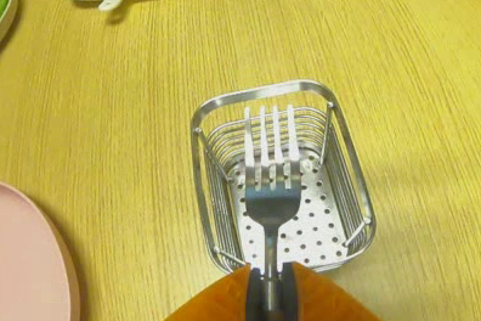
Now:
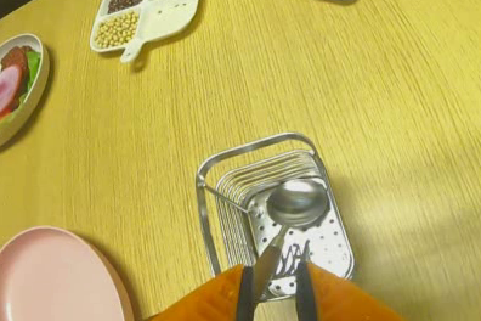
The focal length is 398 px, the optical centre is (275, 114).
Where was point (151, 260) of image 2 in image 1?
[105, 228]
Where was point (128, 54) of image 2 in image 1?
[106, 4]
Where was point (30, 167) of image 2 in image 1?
out of view
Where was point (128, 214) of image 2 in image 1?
[82, 174]
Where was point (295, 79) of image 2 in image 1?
[288, 49]
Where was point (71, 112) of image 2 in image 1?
[31, 60]
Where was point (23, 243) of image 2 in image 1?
out of view
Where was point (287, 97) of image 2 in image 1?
[278, 66]
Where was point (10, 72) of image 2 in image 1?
out of view
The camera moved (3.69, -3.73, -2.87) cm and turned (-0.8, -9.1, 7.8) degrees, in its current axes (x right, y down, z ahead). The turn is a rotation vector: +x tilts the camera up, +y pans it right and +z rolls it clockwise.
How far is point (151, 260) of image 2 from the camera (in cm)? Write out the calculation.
Same point in image 1: (105, 228)
Lens distortion: too large to triangulate
Depth ≈ 30.4 cm
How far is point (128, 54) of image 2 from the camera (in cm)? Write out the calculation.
Same point in image 1: (106, 4)
Lens distortion: too large to triangulate
Depth ≈ 41.9 cm
